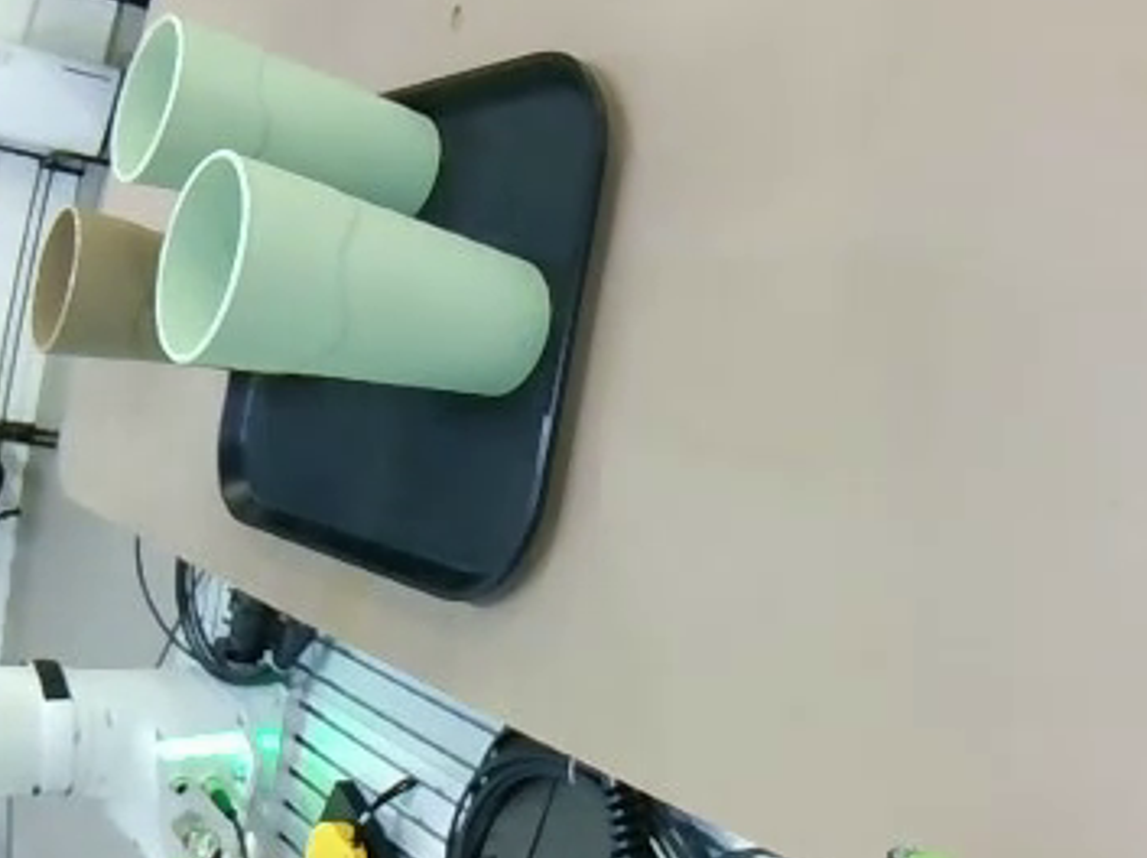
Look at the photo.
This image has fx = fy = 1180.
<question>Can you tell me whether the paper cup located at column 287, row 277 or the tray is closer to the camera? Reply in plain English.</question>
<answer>That would be the paper cup.</answer>
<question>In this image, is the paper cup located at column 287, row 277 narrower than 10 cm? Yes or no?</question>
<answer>Yes.</answer>
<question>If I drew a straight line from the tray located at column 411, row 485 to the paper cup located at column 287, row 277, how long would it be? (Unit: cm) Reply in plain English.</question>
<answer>~19.0 cm</answer>
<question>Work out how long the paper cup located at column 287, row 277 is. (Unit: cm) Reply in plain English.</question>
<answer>Around 17.2 cm long.</answer>
